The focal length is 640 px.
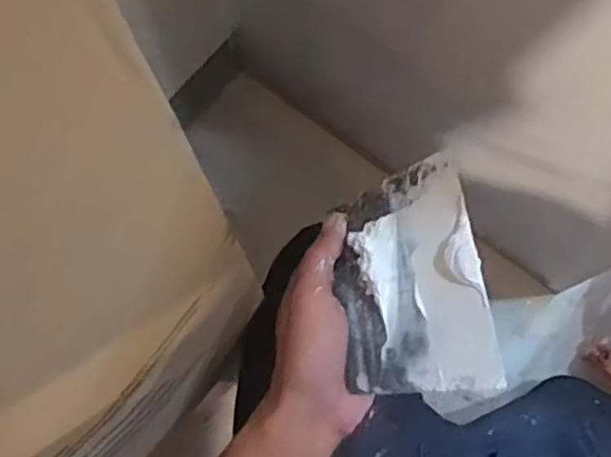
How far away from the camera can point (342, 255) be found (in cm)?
39.8

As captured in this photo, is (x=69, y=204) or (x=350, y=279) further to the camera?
(x=350, y=279)

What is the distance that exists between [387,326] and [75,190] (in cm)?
21.3

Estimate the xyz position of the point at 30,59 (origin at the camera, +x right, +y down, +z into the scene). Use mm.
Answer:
(-79, -49, 185)

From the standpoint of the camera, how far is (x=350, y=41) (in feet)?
2.304

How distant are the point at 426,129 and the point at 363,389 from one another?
46.5cm

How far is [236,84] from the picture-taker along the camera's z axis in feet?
3.159

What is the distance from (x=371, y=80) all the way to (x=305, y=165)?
33.9cm

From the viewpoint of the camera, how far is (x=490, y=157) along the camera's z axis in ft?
2.302

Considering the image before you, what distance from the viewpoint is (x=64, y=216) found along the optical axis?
21.8 cm

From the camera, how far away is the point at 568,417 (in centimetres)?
69.7

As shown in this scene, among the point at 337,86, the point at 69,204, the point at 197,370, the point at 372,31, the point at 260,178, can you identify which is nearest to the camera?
the point at 69,204

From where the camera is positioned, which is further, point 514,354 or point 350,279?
point 514,354

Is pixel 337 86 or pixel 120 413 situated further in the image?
pixel 337 86

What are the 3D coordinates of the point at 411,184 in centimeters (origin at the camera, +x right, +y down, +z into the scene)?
(6.5, -2.7, 39.4)

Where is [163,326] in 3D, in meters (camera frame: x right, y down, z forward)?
(-0.087, 0.060, 0.395)

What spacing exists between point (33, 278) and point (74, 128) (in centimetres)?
5.3

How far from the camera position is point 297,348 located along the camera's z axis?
1.206 feet

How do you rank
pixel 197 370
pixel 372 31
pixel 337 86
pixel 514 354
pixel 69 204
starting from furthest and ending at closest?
pixel 514 354
pixel 337 86
pixel 372 31
pixel 197 370
pixel 69 204

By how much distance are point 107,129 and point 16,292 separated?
0.063 metres

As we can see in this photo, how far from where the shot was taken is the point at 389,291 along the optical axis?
380 millimetres

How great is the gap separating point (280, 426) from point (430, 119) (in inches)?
19.04

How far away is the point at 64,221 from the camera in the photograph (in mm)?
218
